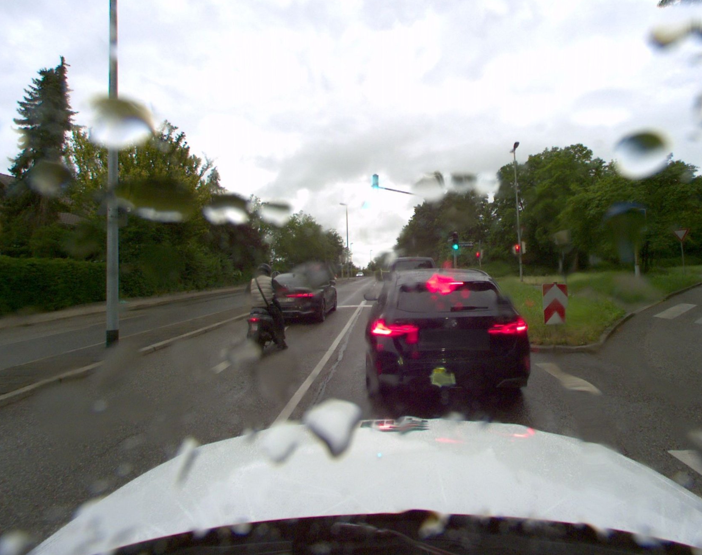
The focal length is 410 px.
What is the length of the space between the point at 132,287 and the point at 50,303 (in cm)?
591

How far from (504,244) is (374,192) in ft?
108

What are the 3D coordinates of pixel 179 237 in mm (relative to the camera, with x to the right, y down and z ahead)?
(-11834, -2881, 30131)

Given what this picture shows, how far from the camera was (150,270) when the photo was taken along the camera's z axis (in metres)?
26.3

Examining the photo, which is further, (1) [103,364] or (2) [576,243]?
(2) [576,243]

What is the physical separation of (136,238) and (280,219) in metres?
48.4

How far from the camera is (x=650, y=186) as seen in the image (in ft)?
53.9

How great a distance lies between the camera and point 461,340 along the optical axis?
13.7 feet

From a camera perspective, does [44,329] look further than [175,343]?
Yes

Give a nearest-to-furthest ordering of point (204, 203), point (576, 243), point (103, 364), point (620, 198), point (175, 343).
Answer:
point (103, 364) < point (175, 343) < point (620, 198) < point (576, 243) < point (204, 203)

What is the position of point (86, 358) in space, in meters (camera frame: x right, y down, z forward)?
(-4.39, 1.32, 7.44)

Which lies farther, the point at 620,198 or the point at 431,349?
the point at 620,198

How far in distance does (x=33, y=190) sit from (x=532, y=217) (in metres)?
44.4

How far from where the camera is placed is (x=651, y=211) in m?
16.5

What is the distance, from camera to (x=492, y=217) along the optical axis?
167 feet

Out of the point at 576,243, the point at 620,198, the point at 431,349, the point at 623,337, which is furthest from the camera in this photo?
the point at 576,243

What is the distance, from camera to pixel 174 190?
88.7 feet

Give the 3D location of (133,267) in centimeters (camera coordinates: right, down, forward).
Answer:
(-1219, -65, 2471)

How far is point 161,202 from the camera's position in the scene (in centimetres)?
2714

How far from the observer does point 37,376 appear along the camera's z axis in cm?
629

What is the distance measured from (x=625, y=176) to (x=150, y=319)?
20289 mm

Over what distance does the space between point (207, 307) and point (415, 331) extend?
16.5 metres

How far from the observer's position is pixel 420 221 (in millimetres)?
65185
